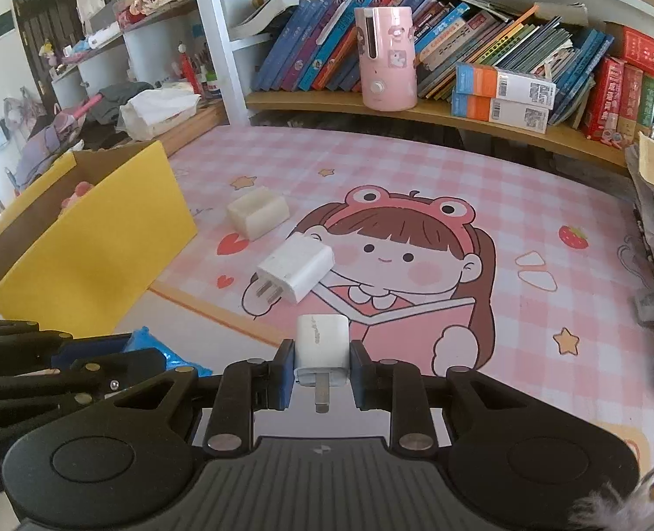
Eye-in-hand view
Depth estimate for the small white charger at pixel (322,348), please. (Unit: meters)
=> 0.129 m
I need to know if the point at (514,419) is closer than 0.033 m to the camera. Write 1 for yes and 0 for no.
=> 0
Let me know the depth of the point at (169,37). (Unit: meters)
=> 0.726 m
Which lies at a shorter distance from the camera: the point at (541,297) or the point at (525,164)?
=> The point at (541,297)
